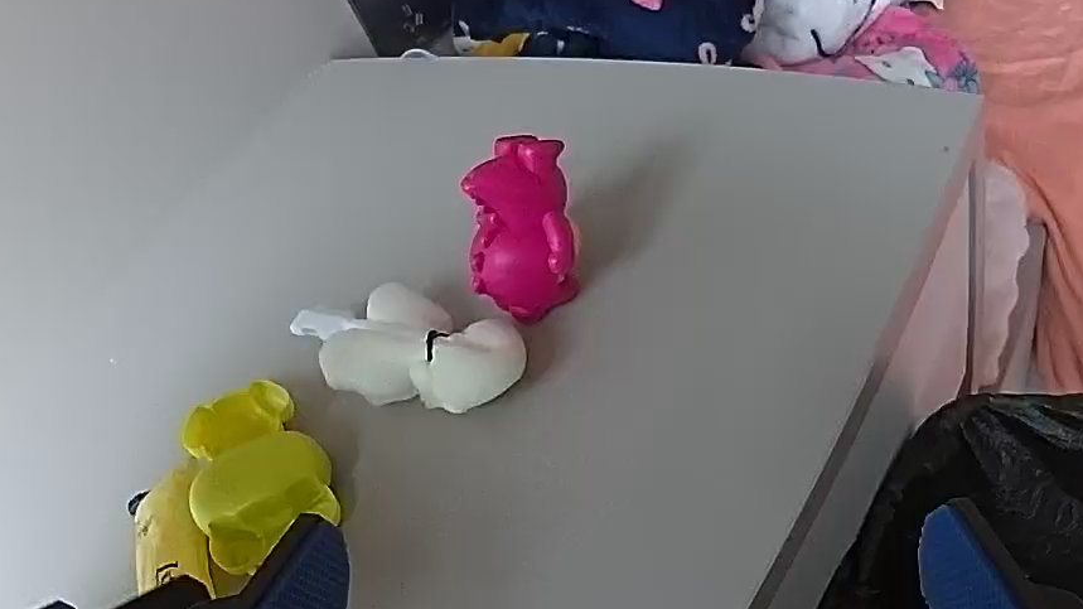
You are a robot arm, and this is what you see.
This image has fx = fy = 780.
**Imagine sliding the pink toy located at [523, 242] to where the white toy located at [391, 356] is: how far left/right, up/down and forward/back does it go, by the camera's axes?**
4.7 cm left, 3.9 cm down, 0.0 cm forward.

**From what you can see, is the pink toy located at [523, 242] too wide to fit between fingers opened to 5 cm?**
No.

